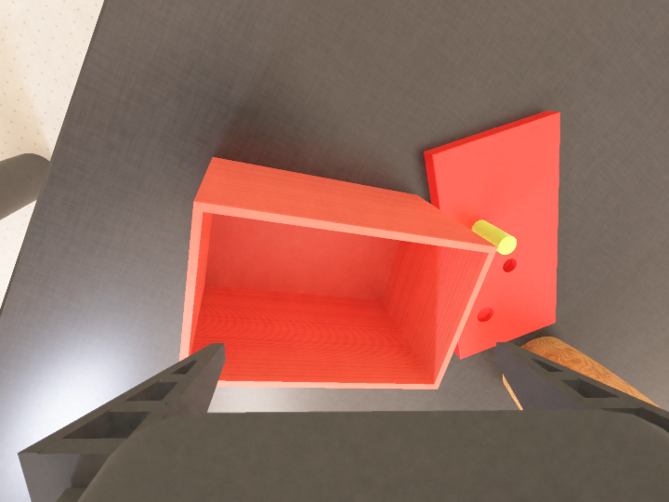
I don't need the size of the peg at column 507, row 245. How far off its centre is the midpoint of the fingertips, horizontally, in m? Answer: ~0.11 m
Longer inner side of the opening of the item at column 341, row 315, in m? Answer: ~0.12 m
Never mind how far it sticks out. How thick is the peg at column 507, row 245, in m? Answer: ~0.01 m
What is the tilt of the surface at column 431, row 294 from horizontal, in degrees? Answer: ~90 degrees
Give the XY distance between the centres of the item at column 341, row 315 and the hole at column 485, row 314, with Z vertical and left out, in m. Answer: ~0.14 m
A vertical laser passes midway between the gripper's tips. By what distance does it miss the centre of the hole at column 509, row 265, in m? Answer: ~0.15 m
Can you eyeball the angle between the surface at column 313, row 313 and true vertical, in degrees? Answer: ~0 degrees
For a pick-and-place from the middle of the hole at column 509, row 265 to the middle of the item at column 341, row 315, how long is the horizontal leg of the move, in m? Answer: ~0.14 m
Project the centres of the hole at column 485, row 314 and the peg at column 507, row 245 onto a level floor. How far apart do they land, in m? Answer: ~0.07 m
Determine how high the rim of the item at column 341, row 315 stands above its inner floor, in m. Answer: ~0.08 m
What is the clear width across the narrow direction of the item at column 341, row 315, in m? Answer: ~0.07 m
